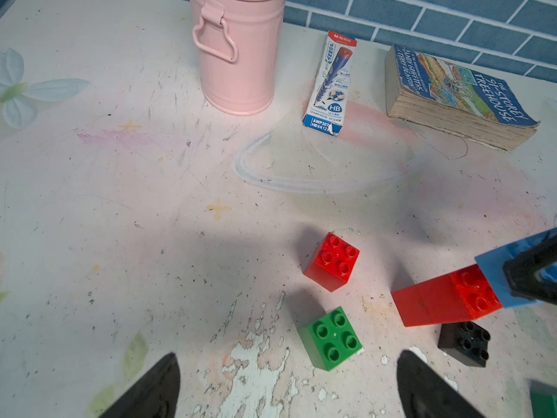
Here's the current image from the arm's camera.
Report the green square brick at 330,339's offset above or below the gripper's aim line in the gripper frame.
Down: 2.7 in.
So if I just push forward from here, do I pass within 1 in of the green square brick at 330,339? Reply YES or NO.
NO.
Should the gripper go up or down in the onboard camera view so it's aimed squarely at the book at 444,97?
Up.
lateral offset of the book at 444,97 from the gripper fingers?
Right: 8.5 in.
